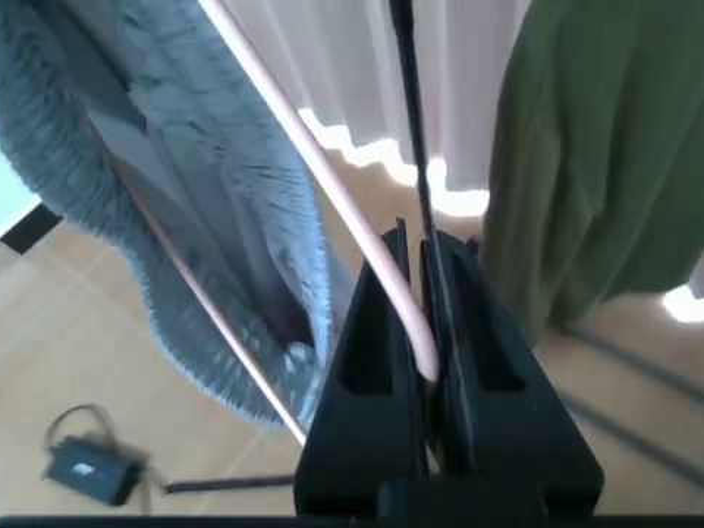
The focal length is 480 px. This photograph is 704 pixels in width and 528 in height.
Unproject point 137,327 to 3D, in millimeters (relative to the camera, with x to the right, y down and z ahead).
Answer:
(-610, 182, 1392)

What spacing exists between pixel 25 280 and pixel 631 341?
1757 millimetres

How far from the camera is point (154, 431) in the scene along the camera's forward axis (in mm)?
1230

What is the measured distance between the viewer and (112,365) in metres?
1.352

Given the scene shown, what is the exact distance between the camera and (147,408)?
1.267m

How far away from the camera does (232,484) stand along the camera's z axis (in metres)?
1.120

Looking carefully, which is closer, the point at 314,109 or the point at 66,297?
the point at 314,109

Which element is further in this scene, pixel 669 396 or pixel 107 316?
pixel 107 316

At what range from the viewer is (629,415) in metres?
0.951

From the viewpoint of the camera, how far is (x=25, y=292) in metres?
1.554

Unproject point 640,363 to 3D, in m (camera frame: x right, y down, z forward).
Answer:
(0.617, 0.212, 0.980)

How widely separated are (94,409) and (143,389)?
0.141 metres

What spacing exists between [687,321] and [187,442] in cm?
119.9

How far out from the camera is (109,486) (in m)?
1.138

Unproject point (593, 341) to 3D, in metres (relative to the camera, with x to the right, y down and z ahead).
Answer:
(0.536, 0.171, 1.024)

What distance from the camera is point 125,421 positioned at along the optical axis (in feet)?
4.144

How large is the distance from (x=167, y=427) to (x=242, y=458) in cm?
22.6

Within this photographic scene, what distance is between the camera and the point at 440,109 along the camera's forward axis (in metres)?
0.810

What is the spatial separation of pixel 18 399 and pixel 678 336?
1.700 m

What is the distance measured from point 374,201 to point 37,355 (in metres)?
1.096

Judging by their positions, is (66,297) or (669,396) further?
(66,297)
